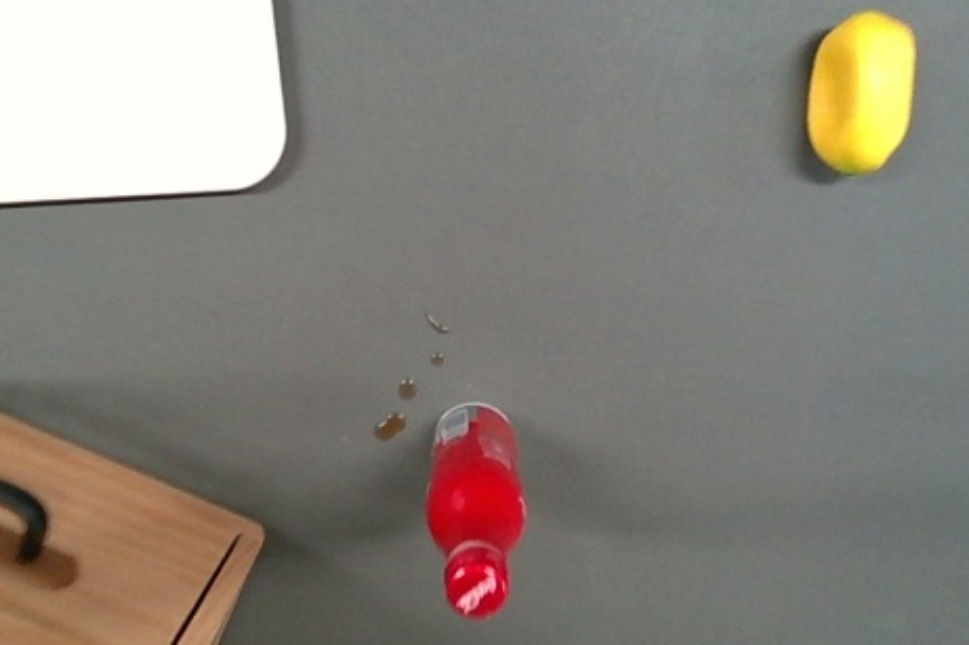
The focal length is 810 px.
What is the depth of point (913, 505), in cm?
54.4
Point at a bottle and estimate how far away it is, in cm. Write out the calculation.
Location: (473, 503)
Opposite edges: (427, 510), (524, 510)
Span in the image = 524 − 427 = 97 px
Real span ≈ 4.9 cm
Distance from the camera = focal length × real span ÷ span in the image = 810 × 4.9 ÷ 97 = 40.9 cm
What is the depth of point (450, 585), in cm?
34.6
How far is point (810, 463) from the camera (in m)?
0.53
